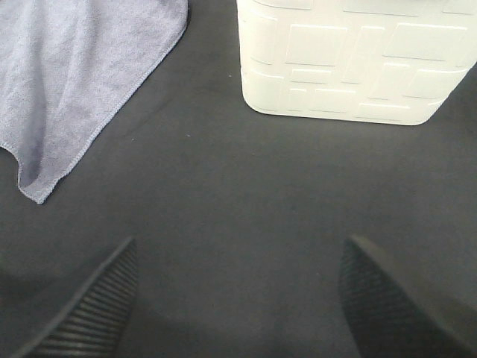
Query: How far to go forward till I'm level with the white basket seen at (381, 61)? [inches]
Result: roughly 9.6 inches
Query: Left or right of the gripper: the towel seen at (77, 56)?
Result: left
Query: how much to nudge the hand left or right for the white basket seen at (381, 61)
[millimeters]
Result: right: 134 millimeters
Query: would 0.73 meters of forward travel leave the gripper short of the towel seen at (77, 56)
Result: no
